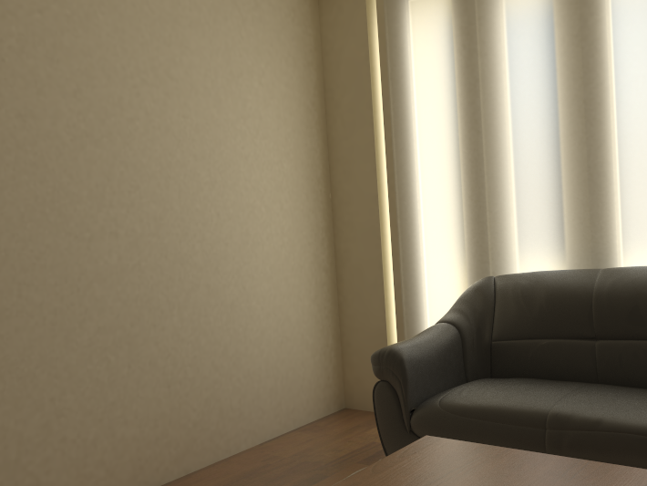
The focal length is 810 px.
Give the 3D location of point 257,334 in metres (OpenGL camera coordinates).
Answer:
(-0.36, -0.50, -4.44)

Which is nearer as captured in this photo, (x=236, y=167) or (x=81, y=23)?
(x=81, y=23)

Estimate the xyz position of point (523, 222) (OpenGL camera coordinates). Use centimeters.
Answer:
(104, 10, -421)

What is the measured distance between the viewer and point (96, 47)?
3626 mm

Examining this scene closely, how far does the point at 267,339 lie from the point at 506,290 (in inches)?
53.5

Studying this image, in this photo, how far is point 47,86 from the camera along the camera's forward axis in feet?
11.2

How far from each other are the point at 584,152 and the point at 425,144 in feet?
2.96

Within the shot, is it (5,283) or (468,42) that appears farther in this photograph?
(468,42)

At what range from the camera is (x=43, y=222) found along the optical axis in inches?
134

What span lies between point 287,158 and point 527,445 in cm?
221

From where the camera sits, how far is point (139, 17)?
3.82m

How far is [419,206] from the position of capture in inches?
180

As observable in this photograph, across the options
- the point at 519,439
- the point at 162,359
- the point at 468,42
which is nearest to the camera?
the point at 519,439

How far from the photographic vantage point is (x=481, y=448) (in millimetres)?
2661

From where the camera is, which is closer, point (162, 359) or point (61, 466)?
point (61, 466)

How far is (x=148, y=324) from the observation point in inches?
151

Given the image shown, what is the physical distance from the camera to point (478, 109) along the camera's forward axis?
431 centimetres

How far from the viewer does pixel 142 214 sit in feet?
12.5

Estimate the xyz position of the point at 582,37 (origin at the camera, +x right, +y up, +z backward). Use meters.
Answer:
(1.26, 1.00, -3.94)

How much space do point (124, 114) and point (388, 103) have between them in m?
1.61

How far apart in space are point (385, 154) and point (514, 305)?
4.25ft

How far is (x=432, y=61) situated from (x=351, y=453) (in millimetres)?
2150

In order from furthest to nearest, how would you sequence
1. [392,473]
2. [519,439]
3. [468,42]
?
[468,42], [519,439], [392,473]
